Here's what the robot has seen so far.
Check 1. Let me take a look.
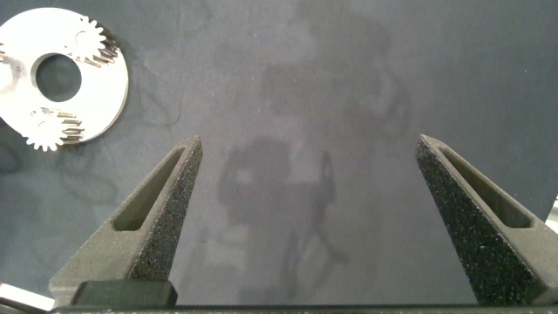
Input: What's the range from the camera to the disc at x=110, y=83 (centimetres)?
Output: The estimated depth of the disc at x=110, y=83 from the camera is 29.6 cm.
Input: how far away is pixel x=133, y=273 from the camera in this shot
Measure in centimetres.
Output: Relative to the camera, pixel x=133, y=273 sits at a depth of 6.8 cm.
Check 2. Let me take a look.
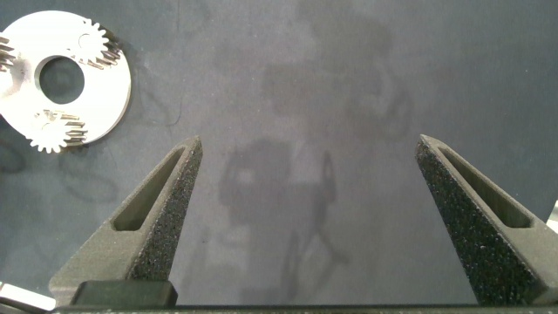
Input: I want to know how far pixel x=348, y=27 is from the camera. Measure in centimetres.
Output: Measured from the camera, pixel x=348, y=27 is 31.4 cm away.
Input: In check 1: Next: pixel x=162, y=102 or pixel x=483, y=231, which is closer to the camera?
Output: Out of pixel x=162, y=102 and pixel x=483, y=231, closest to the camera is pixel x=483, y=231.
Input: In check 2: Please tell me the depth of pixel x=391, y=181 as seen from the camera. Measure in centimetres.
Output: From where the picture was taken, pixel x=391, y=181 is about 32.8 cm away.
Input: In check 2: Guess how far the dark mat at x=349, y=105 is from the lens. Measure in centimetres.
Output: From the lens, the dark mat at x=349, y=105 is about 31.9 cm away.
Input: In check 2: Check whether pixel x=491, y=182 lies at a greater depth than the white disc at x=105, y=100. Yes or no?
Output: no
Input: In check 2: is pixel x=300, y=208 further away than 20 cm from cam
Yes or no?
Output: yes
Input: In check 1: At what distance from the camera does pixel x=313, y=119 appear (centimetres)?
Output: Along the camera's viewing axis, pixel x=313, y=119 is 31.8 cm out.
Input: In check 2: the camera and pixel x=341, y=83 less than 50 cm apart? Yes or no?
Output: yes
